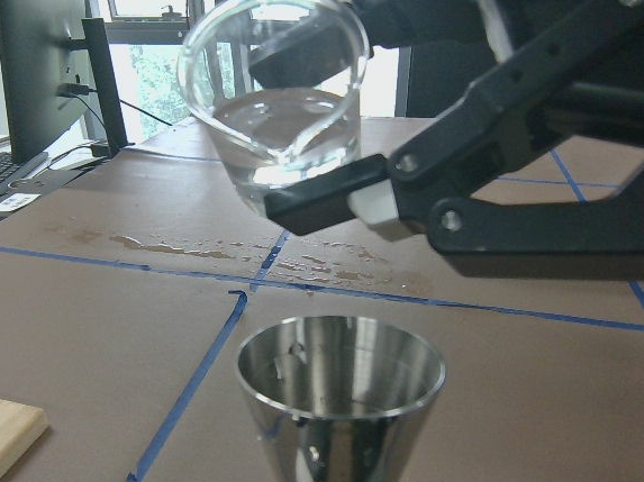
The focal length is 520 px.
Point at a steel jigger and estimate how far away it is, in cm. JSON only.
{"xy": [336, 445], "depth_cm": 15.7}
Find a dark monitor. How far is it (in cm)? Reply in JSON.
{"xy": [39, 27], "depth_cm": 87.7}
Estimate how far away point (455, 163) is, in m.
0.13
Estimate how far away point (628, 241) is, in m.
0.11
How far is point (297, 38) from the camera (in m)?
0.15
